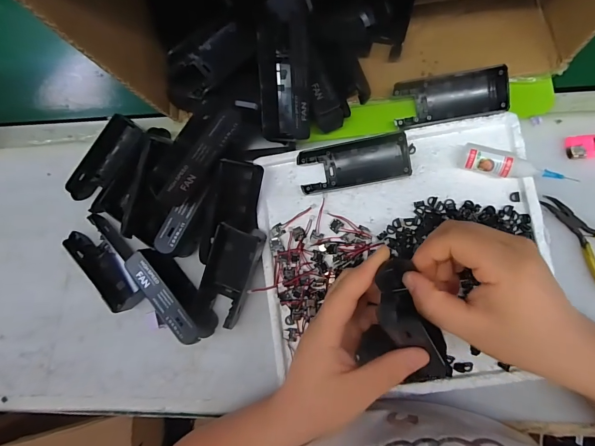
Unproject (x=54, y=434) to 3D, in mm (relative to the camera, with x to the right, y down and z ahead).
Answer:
(-309, 273, 470)

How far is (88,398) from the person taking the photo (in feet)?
1.291

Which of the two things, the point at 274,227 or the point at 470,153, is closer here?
the point at 470,153

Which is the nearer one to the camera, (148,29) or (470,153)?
(470,153)

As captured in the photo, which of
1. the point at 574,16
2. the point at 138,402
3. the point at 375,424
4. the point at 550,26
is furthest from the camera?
the point at 138,402

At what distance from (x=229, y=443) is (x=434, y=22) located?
450mm

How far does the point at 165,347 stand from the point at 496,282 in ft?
1.129

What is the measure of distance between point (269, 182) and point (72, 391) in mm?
321

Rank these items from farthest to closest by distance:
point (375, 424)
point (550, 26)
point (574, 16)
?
point (550, 26), point (574, 16), point (375, 424)

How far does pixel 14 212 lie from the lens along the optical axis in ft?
1.442

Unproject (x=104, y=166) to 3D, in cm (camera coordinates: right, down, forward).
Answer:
(-22.1, -6.6, 41.8)

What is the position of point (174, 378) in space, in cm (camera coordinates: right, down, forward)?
(-13.1, 16.9, 38.1)

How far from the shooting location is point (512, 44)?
12.86 inches

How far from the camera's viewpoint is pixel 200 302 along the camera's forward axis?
35.9 centimetres

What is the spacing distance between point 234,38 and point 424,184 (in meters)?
0.240

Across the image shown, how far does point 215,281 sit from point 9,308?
25.7 centimetres

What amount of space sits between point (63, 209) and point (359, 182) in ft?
1.134

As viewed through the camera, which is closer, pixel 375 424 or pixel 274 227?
pixel 375 424

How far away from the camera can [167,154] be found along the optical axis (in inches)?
13.60

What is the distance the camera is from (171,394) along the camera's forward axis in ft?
1.244

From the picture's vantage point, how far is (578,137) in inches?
11.98

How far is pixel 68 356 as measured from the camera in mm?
411

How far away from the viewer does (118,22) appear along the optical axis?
313 millimetres
